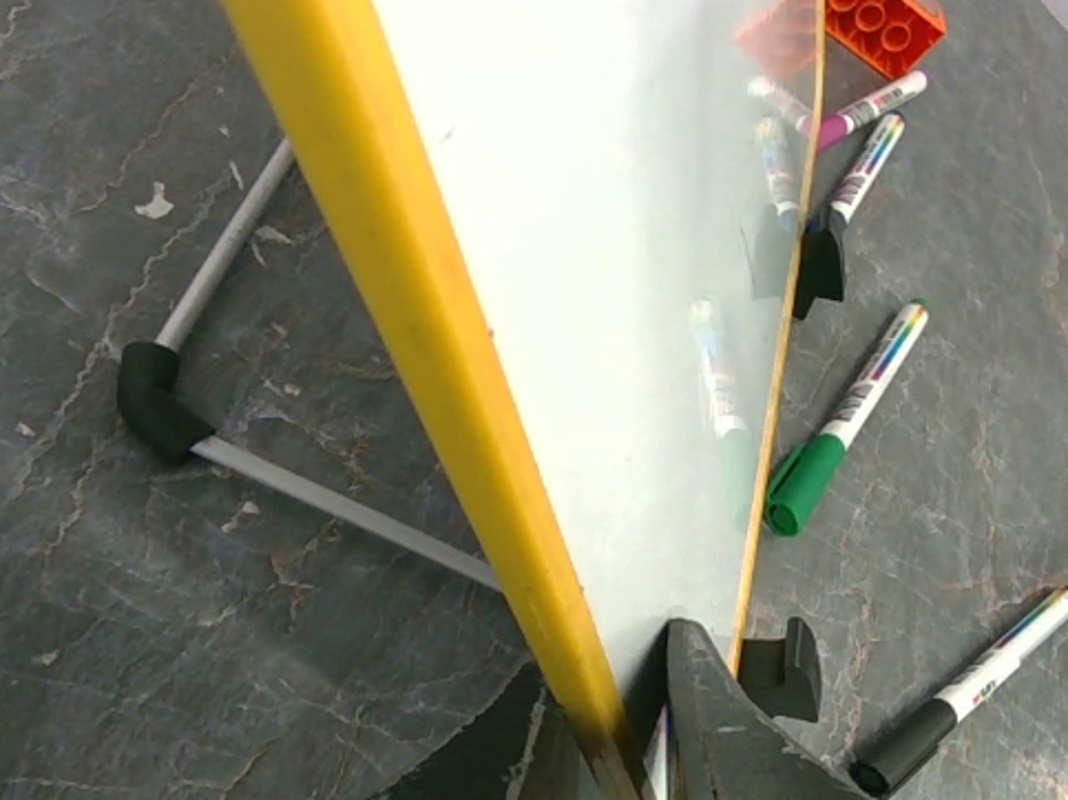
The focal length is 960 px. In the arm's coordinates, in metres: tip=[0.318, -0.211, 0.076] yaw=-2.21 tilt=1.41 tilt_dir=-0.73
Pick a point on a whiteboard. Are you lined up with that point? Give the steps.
Whiteboard: pixel (589, 111)
Spot straight below the gripper: (621, 643)
Error right in the picture ~ -0.041 m
Error up in the picture ~ 0.020 m
Picture right, in the arm's axes = (cos(yaw), sin(yaw)) = (cos(-2.21), sin(-2.21)) = (-0.597, -0.803)
Picture up, in the arm's axes = (-sin(yaw), cos(yaw)) = (0.803, -0.597)
Move = error right * picture right + error up * picture up = -0.041 * (-0.597, -0.803) + 0.020 * (0.803, -0.597) = (0.041, 0.021) m
Goal = tip + move = (0.318, -0.211) + (0.041, 0.021) = (0.359, -0.190) m
Length of the move = sqrt(0.041**2 + 0.021**2) = 0.046 m
Lined up (within 0.02 m)? 0.046 >= 0.02, so no
